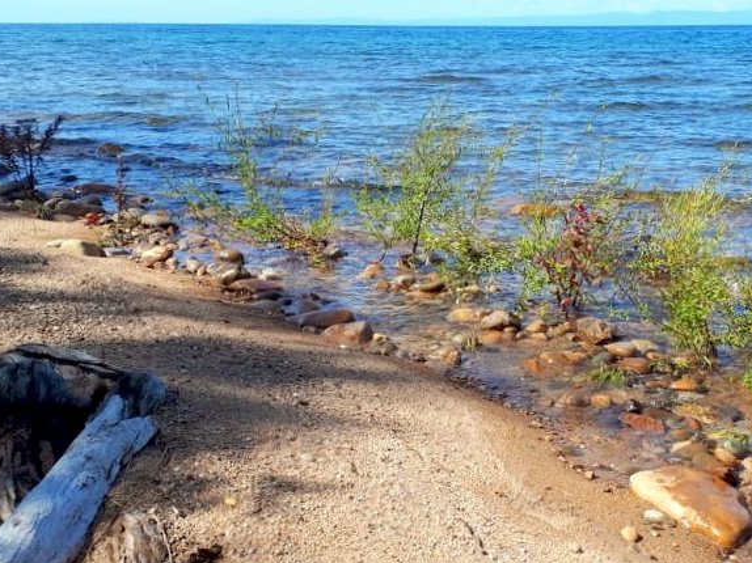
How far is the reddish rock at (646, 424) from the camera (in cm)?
572.3
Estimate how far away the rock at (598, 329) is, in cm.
717.2
